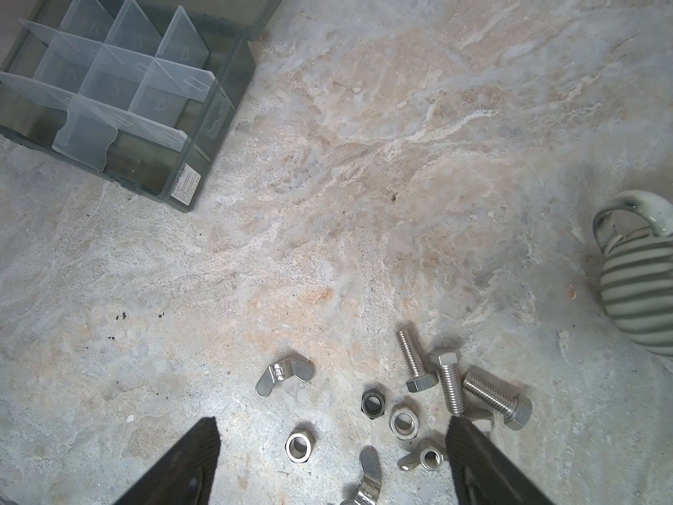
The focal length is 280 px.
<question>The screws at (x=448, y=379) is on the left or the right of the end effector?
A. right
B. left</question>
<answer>A</answer>
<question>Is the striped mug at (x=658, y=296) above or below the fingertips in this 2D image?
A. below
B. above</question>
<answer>B</answer>
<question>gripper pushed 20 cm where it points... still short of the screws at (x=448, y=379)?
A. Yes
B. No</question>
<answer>B</answer>
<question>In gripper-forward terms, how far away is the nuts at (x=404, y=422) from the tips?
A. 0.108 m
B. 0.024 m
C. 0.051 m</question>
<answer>A</answer>
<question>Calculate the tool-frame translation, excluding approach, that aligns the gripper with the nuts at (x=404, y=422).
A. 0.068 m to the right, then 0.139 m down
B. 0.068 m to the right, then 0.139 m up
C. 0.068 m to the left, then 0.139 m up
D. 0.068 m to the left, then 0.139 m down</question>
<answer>A</answer>
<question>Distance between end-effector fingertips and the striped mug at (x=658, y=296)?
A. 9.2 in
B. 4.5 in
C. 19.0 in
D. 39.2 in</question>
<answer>A</answer>
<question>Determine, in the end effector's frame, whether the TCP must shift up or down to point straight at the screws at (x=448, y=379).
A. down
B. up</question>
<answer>A</answer>
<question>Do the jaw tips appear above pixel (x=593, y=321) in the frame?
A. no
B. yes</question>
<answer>A</answer>
